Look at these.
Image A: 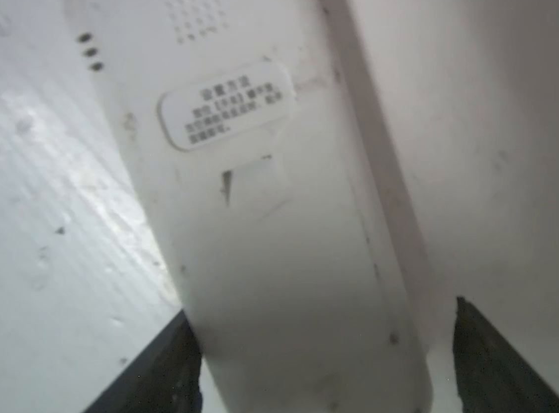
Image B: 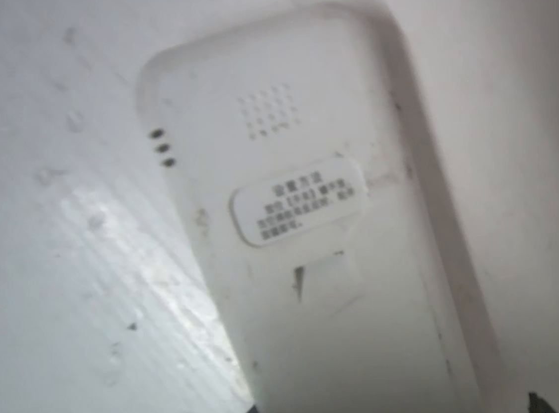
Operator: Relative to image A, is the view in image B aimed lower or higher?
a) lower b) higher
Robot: b
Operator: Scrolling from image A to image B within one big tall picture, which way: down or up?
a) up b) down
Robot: a
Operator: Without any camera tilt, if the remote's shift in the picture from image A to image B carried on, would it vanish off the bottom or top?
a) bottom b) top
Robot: a
